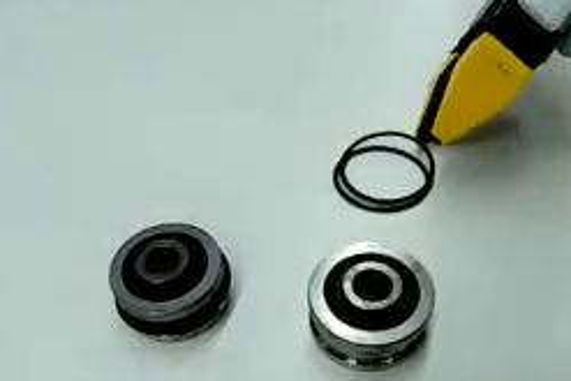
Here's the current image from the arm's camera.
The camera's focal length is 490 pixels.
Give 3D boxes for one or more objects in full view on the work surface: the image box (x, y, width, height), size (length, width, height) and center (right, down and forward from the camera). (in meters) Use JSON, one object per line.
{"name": "silver metal bearing", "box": [307, 242, 128, 127], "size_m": [0.040, 0.038, 0.021], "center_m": [0.027, 0.041, 0.159]}
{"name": "dark metal bearing", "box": [109, 224, 122, 115], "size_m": [0.041, 0.040, 0.021], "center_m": [-0.041, 0.036, 0.170]}

